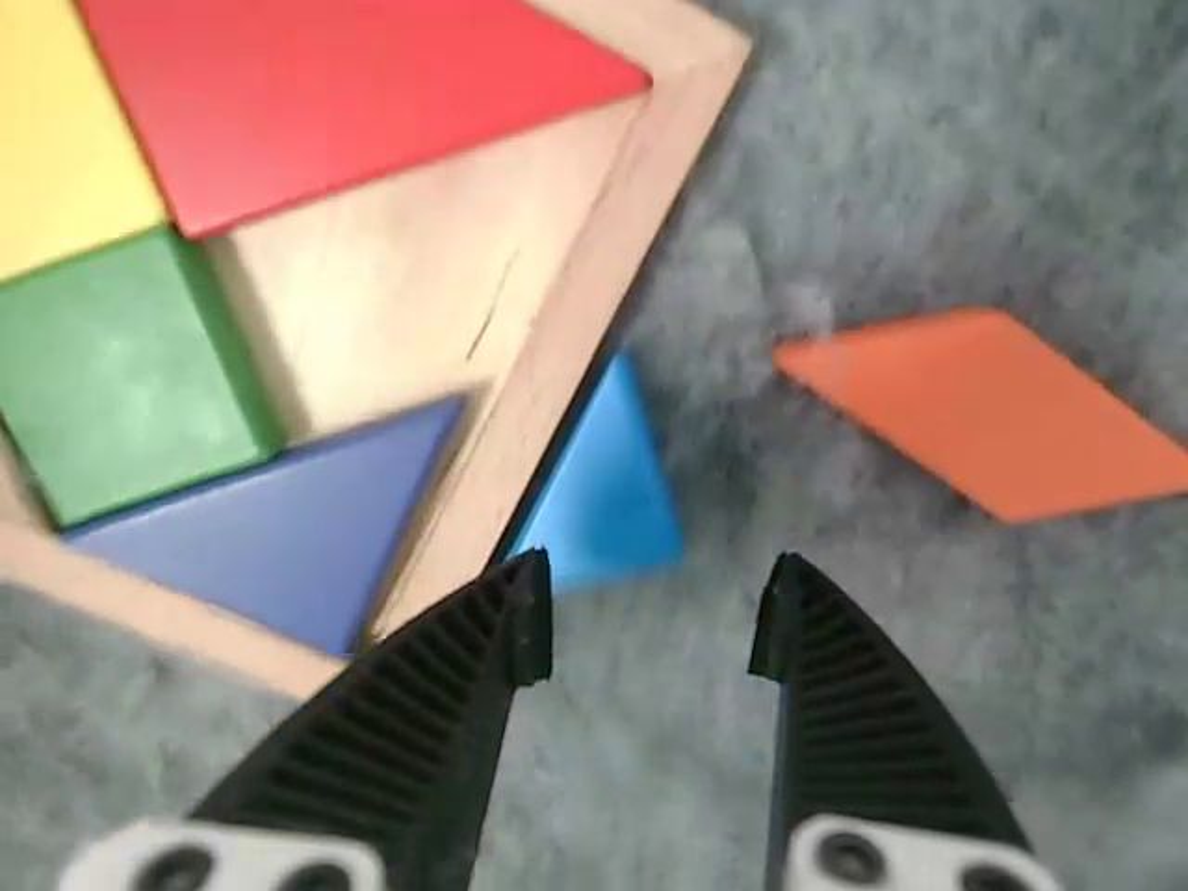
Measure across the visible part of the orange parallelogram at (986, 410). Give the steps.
True span: about 2.6 cm
Edges: (941, 479), (1037, 335)
Span in the image = sqrt((1037 - 941)^2 + (479 - 335)^2) = 173 px
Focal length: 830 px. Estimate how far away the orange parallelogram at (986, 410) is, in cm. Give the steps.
Depth = focal length * true span / span in the image = 830 * 2.6 / 173 = 12.5 cm
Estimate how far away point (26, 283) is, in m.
0.121
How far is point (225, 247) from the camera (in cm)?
12.7
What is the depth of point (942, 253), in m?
0.132
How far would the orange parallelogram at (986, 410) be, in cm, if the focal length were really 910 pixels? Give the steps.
Depth = focal length * true span / span in the image = 910 * 2.6 / 173 = 13.7 cm
